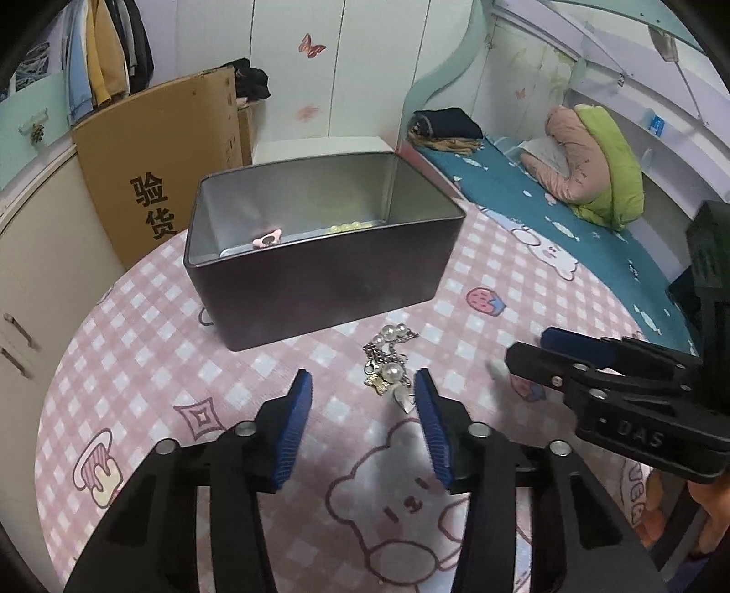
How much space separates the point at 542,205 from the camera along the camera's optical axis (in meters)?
0.986

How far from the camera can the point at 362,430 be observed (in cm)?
13.4

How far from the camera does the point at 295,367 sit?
0.497ft

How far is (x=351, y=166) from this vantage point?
0.190 m

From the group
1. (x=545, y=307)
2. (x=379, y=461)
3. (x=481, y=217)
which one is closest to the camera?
(x=379, y=461)

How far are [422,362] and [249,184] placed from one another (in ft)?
0.533

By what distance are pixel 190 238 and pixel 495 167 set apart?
4.677 feet

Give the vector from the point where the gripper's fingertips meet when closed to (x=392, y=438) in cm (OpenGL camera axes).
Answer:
(1.3, -3.3, -0.2)

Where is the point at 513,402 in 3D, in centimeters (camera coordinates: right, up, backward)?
(9.0, -5.9, -14.9)

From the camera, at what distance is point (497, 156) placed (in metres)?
1.286

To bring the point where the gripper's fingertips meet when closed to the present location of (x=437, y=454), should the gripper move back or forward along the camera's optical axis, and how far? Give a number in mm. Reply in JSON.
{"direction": "back", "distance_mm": 54}

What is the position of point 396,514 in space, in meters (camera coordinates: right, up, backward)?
(0.014, -0.099, -0.107)

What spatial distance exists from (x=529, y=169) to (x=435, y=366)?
1.510m

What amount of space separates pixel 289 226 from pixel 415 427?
17.0cm

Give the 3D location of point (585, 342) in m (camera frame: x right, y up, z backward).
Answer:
(0.143, -0.024, -0.142)

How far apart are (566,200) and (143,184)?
64.38 inches

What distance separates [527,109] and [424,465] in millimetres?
2016

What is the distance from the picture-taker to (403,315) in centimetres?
18.2

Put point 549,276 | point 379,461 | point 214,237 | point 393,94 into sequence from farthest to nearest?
point 393,94, point 549,276, point 214,237, point 379,461

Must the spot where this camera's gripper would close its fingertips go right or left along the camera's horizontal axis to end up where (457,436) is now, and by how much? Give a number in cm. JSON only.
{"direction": "right", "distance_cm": 2.7}

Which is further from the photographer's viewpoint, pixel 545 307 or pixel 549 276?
pixel 549 276

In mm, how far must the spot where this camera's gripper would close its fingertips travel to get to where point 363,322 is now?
51

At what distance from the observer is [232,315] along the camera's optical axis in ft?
0.426

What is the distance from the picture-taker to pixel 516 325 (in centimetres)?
18.6

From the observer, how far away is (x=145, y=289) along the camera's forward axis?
0.565 feet

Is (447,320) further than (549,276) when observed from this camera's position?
No

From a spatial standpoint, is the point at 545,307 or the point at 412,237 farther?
the point at 545,307
